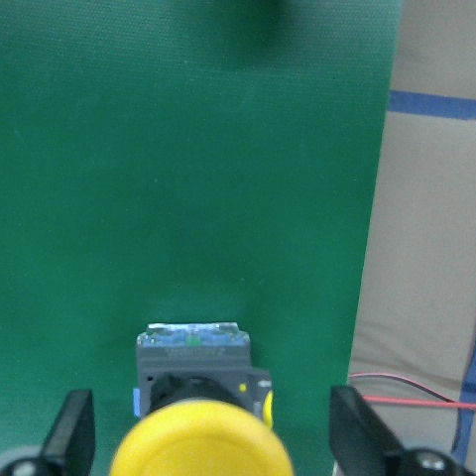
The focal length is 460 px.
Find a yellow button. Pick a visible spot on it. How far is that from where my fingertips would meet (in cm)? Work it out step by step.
Where the fingertips would meet: at (209, 404), depth ≈ 16.0 cm
Yellow button: at (205, 436), depth ≈ 12.1 cm
Ahead = object depth − fingertip depth = 12.1 − 16.0 = -3.9 cm
Right of the fingertips ≈ -0.4 cm
Down from the fingertips ≈ -0.6 cm
Distance = √(ahead² + right² + down²) = √((-3.9)² + (-0.4)² + (-0.6)²) = 4.0 cm
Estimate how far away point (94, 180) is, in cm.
15.4
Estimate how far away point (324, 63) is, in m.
0.150
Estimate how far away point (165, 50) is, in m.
0.149
